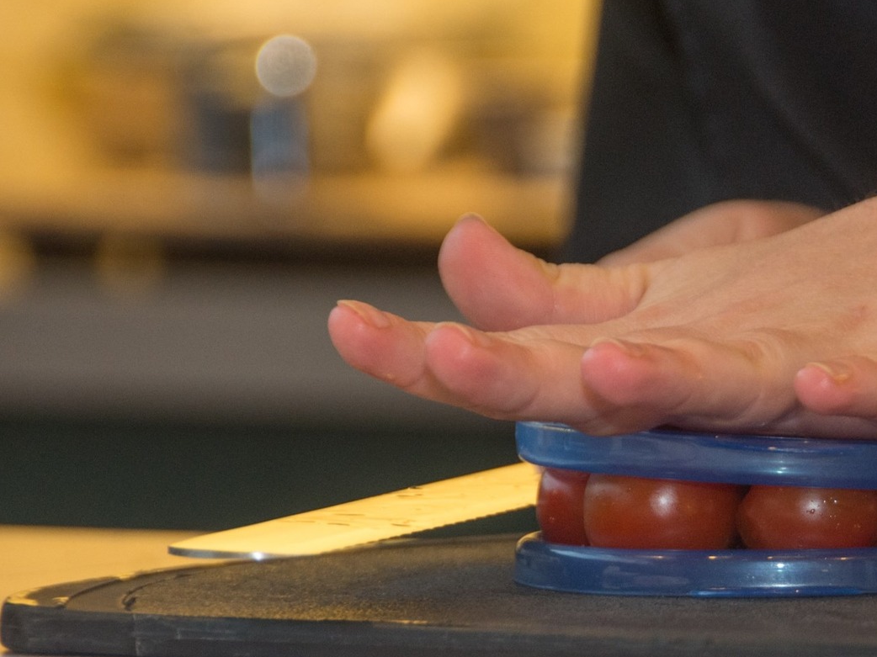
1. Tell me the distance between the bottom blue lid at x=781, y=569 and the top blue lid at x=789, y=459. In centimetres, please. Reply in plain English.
From the bottom blue lid at x=781, y=569 to the top blue lid at x=789, y=459 it is 2.2 cm.
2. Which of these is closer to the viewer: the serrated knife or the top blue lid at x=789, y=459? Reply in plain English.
Of the serrated knife and the top blue lid at x=789, y=459, the shallower in depth is the top blue lid.
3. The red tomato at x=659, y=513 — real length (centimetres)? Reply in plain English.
Lengthwise, the red tomato at x=659, y=513 comes in at around 3.1 cm.
